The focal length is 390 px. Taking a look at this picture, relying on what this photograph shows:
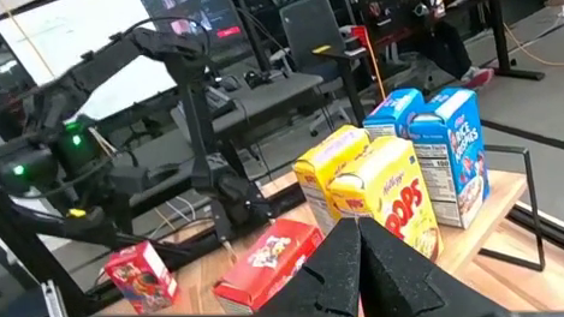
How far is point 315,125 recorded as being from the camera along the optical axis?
3.58 m

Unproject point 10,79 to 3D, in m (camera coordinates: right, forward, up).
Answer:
(-2.114, 3.285, 0.615)

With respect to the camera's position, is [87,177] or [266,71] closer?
[87,177]

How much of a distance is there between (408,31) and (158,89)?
78.01 inches

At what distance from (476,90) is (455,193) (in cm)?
326.2

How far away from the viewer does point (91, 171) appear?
62.1cm

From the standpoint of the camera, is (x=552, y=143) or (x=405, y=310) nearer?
(x=405, y=310)

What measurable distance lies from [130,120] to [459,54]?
267.2 cm

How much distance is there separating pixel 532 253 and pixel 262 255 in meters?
0.42

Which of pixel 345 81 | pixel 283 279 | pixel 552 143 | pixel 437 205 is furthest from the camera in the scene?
pixel 345 81

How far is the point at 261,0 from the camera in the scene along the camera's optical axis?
3541mm

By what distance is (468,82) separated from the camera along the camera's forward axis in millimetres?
3223

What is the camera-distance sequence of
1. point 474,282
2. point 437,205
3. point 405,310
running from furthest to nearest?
1. point 474,282
2. point 437,205
3. point 405,310

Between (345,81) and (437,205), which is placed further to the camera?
(345,81)

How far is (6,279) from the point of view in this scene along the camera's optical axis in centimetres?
170.2

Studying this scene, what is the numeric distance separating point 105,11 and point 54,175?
9.586 feet

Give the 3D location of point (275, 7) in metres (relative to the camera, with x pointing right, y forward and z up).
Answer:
(-0.046, 3.576, 1.365)

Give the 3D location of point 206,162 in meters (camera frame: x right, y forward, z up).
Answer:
(-0.146, 0.782, -0.009)

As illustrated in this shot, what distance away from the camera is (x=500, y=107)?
2.74 m

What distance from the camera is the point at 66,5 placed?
305.5cm

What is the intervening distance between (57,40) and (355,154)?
3.34m

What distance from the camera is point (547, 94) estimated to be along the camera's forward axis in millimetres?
2633

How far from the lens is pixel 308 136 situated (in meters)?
3.47
